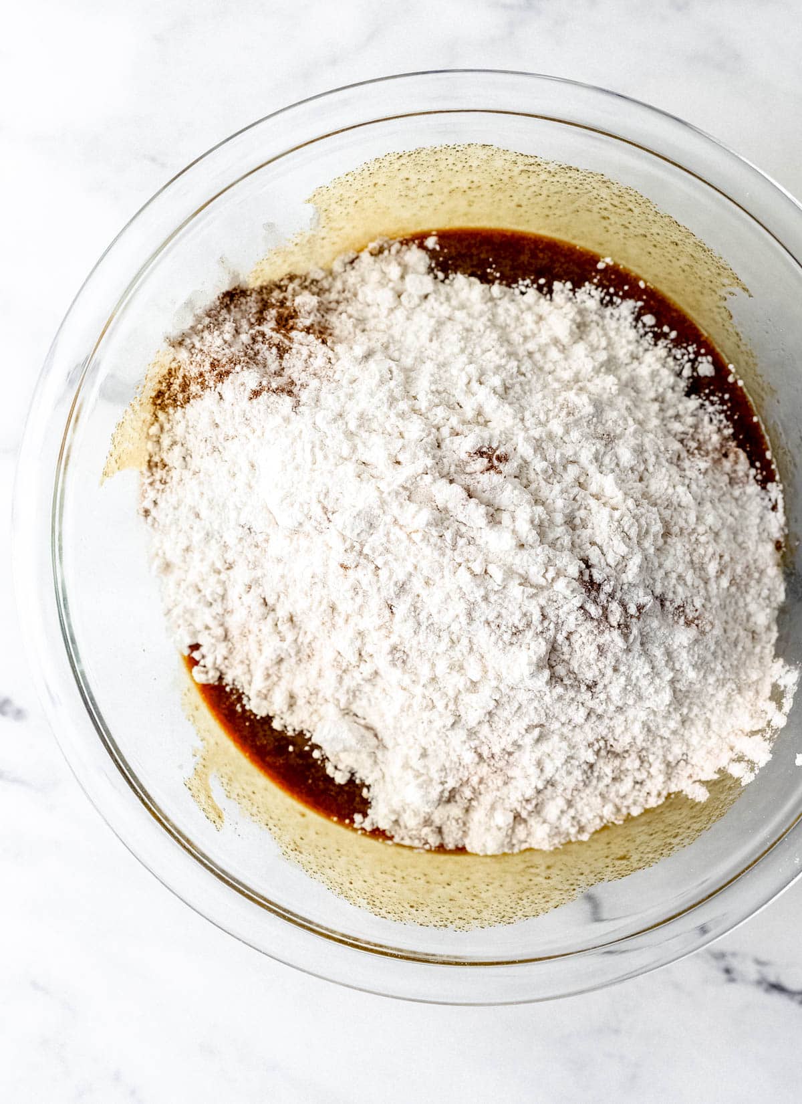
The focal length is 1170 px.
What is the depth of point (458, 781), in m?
0.328
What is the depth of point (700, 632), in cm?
32.6
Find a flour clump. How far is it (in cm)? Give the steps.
Location: (468, 545)
Endpoints: (172, 351), (768, 749)
Size in the image = √((768 − 172)² + (749 − 351)²) = 717 px
True size ≈ 20.0 cm
Distance from the camera = focal length × true size / size in the image = 1170 × 20.0 / 717 = 32.6 cm
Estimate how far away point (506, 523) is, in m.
0.307
